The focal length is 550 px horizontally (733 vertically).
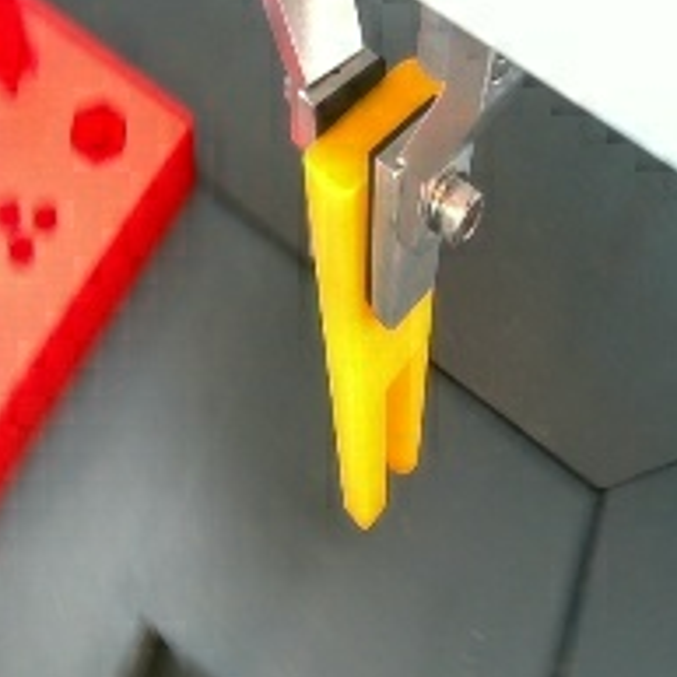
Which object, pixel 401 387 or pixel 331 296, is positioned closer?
pixel 331 296

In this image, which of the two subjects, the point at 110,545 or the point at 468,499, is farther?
the point at 468,499

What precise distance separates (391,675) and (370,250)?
25.5 centimetres

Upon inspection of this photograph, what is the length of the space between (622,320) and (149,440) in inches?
12.17

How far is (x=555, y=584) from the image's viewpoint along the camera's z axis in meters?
0.36

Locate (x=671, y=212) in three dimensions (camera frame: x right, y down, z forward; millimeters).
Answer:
(205, -58, 334)

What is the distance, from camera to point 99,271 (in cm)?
32.6

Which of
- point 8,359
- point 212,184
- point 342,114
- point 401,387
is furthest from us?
point 212,184

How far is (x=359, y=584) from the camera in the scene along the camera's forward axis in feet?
1.10

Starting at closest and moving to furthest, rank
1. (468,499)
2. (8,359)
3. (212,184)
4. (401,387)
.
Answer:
(401,387)
(8,359)
(468,499)
(212,184)

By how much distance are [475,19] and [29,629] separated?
32.4cm

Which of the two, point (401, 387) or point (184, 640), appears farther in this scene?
point (184, 640)

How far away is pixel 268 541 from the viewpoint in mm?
334

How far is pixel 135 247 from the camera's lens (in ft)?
1.17

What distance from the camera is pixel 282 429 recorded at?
1.181ft

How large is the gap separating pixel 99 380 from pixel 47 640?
0.12 metres

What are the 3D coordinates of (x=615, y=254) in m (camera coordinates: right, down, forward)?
(0.177, -0.040, 0.347)

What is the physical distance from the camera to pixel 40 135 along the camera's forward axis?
0.34 m

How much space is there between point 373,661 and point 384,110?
0.27 meters

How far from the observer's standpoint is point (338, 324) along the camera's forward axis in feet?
0.49

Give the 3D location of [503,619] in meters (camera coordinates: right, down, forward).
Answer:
(0.106, 0.136, 0.346)

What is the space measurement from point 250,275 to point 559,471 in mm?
246

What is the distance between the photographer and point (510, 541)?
36.4 centimetres
